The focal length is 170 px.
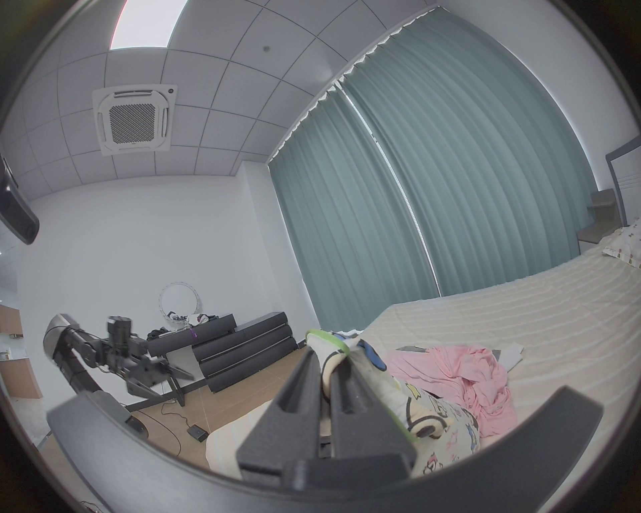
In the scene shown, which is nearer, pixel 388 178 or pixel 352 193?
pixel 388 178

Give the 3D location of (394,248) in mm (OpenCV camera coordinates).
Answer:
(673, -71, 1504)

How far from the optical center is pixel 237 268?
232.3cm

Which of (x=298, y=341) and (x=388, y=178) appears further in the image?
(x=298, y=341)

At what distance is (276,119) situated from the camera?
1897 millimetres

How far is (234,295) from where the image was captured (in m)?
2.176

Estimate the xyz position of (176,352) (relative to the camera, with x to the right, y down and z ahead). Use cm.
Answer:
(-164.2, 109.8, 145.2)

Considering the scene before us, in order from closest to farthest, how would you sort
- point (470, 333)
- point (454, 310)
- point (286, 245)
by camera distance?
point (470, 333) → point (454, 310) → point (286, 245)

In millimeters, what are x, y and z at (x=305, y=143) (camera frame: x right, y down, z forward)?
(-198, -1487, 2038)

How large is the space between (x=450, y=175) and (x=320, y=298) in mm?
2002

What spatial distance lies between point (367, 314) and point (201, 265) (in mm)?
2159

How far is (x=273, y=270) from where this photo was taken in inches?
88.10

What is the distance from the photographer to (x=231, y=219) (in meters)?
2.466

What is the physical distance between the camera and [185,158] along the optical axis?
1.822 metres

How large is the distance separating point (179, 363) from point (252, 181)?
2631 millimetres

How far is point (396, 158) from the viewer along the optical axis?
4.344 ft

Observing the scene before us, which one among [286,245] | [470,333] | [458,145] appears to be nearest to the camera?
[470,333]

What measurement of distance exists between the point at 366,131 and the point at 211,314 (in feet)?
8.917

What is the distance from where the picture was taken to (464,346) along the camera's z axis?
13.99 inches

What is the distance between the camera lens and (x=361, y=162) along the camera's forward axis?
1567mm

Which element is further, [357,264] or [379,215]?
[357,264]

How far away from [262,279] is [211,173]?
193.1 centimetres

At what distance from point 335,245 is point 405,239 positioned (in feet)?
2.685
